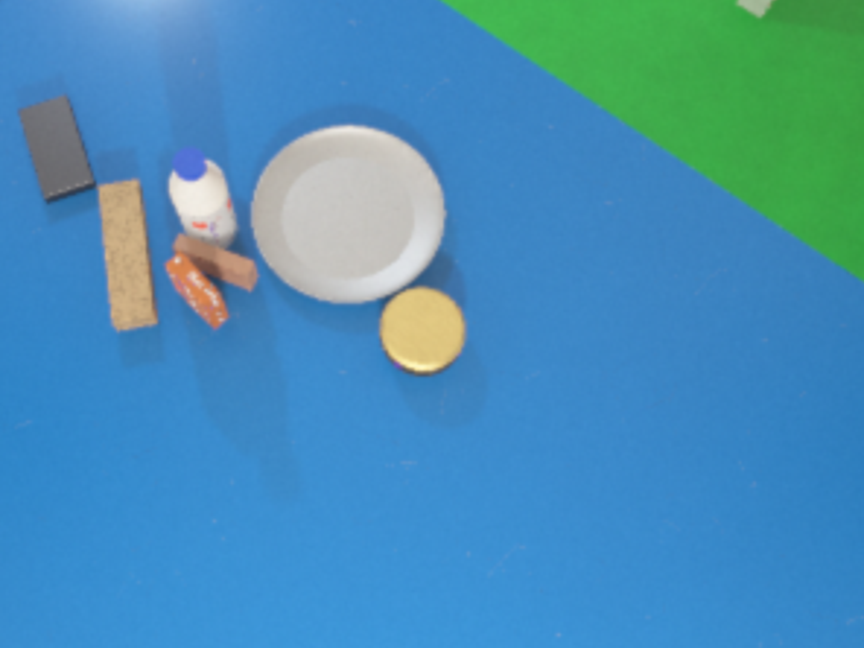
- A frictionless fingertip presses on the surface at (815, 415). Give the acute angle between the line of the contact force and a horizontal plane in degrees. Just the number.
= 90
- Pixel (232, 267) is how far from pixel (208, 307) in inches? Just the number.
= 2.2
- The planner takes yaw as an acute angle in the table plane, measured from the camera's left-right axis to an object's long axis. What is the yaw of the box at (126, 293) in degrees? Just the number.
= 78
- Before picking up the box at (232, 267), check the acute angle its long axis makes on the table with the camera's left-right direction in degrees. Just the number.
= 21
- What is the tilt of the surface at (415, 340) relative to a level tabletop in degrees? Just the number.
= 0
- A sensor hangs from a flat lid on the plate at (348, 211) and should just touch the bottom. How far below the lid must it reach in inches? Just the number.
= 0.6
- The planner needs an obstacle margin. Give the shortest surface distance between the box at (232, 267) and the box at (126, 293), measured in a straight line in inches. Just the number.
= 1.2
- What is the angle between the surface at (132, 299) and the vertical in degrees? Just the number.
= 90
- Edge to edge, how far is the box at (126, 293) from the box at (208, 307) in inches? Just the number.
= 0.9
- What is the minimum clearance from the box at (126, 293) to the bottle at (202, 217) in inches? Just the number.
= 1.6
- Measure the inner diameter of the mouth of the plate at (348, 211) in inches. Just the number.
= 7.9
